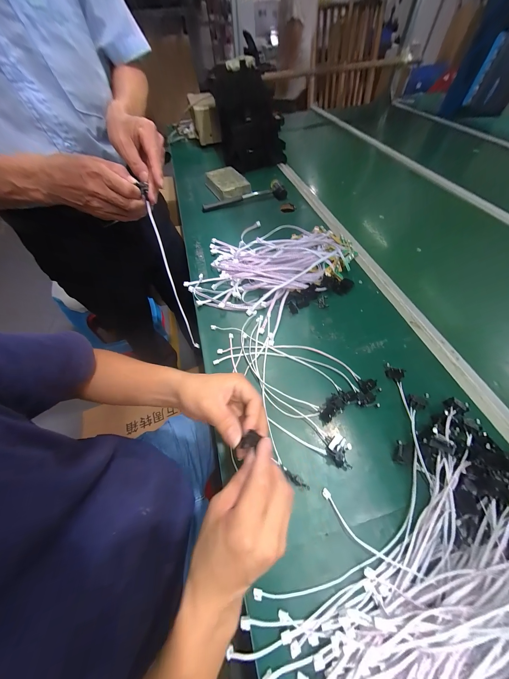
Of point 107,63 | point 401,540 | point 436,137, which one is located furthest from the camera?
point 436,137

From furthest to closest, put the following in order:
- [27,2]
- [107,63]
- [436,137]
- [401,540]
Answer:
[436,137] → [107,63] → [27,2] → [401,540]

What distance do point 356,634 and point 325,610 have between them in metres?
0.030

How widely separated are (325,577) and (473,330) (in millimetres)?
1917

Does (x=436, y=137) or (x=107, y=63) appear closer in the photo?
(x=107, y=63)

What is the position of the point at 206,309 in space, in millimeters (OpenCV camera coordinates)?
(-105, -66, 466)

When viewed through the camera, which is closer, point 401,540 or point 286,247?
point 401,540

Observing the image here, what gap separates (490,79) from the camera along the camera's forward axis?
38.38 inches

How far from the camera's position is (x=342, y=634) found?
211 mm

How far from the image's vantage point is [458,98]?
1.079 m

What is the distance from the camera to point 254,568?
0.536 ft

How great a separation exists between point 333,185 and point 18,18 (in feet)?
4.800

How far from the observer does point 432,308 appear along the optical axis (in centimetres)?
162.8

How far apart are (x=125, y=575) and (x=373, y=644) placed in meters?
0.261

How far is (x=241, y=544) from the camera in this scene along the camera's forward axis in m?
0.161

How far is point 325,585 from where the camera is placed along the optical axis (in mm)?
237

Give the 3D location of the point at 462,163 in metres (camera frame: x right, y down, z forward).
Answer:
(1.050, -0.891, 1.086)

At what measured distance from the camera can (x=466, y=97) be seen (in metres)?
1.035

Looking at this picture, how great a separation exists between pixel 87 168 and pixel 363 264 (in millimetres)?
540

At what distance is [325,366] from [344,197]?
1527 millimetres

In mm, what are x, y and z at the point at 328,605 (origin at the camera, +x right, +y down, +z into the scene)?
(78, 280, 227)

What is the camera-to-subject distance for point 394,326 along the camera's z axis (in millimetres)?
417

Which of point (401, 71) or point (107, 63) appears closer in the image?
point (107, 63)
